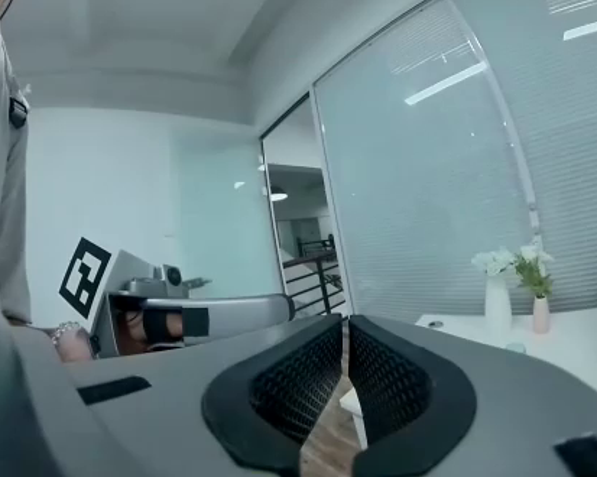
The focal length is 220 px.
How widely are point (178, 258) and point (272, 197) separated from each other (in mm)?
1010

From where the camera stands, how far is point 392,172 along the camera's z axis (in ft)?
3.349

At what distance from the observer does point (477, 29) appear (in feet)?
1.608

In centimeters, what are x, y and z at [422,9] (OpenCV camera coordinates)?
(60.3, -122.0, 64.9)

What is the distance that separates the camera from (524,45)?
36.4 centimetres

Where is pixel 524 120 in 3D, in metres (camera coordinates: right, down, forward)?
(0.855, -0.436, 0.478)

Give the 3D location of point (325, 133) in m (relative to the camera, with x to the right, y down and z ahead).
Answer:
(0.169, -0.709, 1.362)

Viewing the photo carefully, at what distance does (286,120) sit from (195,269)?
150.2cm

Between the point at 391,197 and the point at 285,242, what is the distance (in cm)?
139.3

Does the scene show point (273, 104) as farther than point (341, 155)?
Yes

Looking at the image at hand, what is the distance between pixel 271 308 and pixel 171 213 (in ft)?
6.109

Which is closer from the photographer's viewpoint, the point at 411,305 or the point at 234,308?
the point at 234,308

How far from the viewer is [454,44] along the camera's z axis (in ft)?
1.970

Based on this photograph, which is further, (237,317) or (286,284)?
(286,284)

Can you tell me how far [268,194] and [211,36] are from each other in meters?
1.812

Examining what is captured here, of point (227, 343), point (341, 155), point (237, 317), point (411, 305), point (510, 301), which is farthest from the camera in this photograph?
point (341, 155)

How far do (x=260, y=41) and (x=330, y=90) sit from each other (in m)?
1.463

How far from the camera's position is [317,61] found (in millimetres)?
1297

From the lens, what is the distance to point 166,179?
1696mm

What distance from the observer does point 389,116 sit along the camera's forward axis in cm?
97.1

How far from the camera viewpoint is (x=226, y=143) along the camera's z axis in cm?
198.1

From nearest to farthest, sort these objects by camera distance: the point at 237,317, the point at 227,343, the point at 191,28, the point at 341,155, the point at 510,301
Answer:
the point at 227,343 → the point at 237,317 → the point at 510,301 → the point at 341,155 → the point at 191,28

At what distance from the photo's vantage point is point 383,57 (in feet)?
2.992
